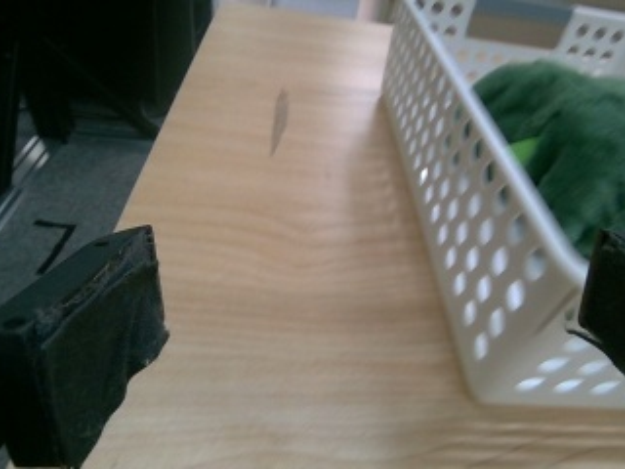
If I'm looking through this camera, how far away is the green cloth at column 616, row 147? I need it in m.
0.197 metres
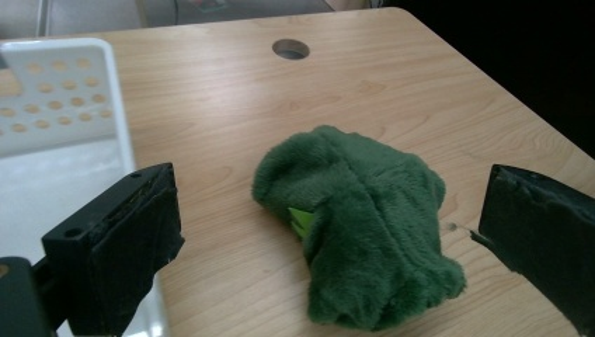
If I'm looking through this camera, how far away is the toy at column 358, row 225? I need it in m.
0.171 metres
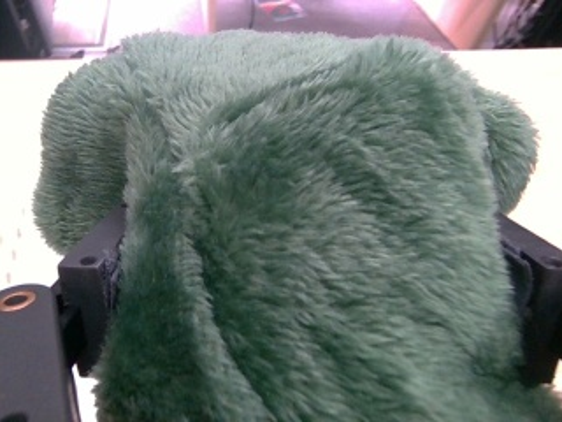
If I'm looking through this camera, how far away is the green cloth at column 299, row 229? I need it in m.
0.065 metres
